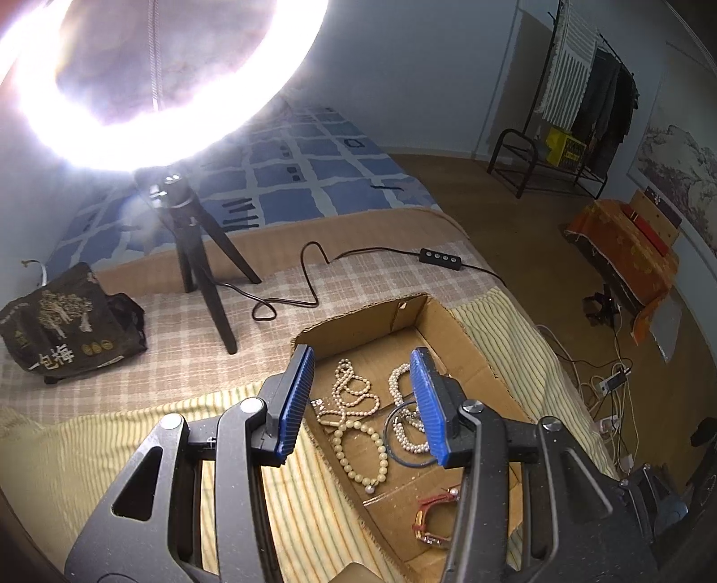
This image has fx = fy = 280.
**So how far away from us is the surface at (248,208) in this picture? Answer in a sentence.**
Along the camera's viewing axis, the surface at (248,208) is 51 centimeters out.

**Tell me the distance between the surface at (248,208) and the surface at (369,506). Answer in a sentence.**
The surface at (248,208) and the surface at (369,506) sit about 53 centimeters from each other.

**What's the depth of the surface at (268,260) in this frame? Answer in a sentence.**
The surface at (268,260) appears at a camera distance of 40 centimeters.

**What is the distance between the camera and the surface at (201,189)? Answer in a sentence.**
From the lens, the surface at (201,189) is about 55 centimeters away.

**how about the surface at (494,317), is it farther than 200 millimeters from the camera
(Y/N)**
Y

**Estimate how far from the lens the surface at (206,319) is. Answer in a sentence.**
In this image, the depth of the surface at (206,319) is roughly 32 centimeters.

